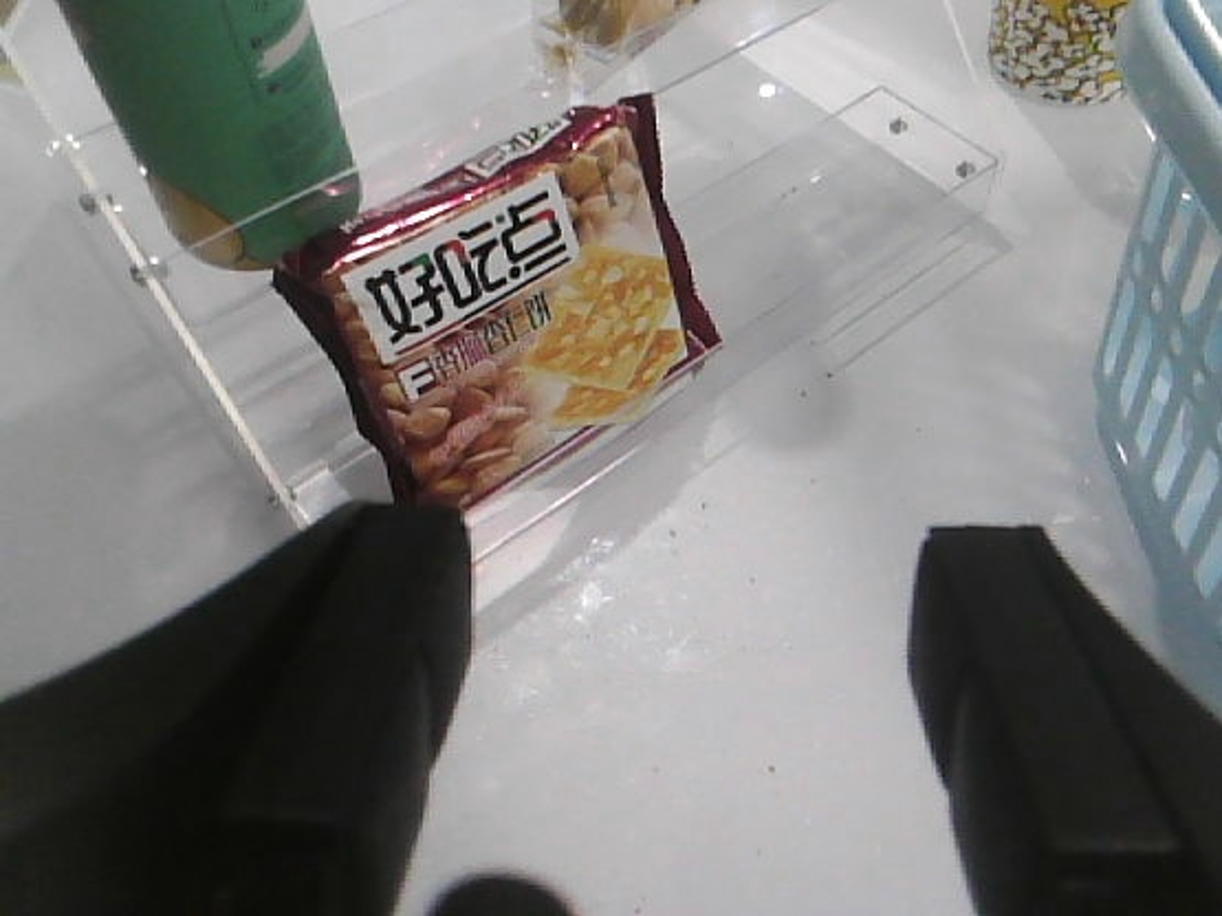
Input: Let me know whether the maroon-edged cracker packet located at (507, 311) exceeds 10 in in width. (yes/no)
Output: no
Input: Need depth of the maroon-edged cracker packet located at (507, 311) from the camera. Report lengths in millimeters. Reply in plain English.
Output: From the lens, the maroon-edged cracker packet located at (507, 311) is about 373 mm away.
